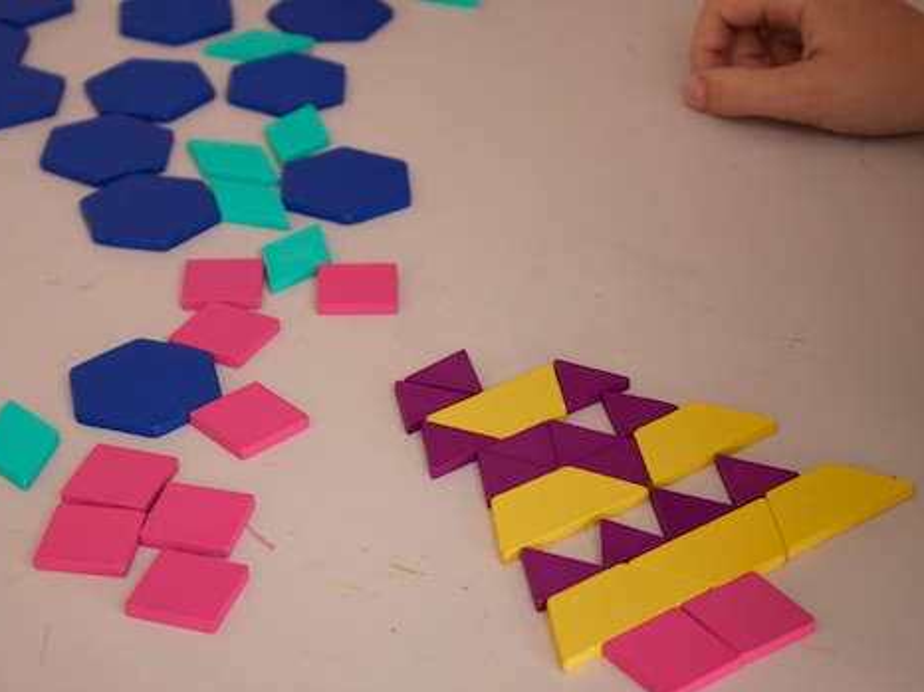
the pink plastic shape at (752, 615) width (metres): 0.025
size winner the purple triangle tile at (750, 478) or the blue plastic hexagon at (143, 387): blue plastic hexagon
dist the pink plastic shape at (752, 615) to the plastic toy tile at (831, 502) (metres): 0.054
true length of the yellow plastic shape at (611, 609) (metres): 0.045
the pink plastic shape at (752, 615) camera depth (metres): 0.596
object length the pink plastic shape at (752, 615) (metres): 0.038
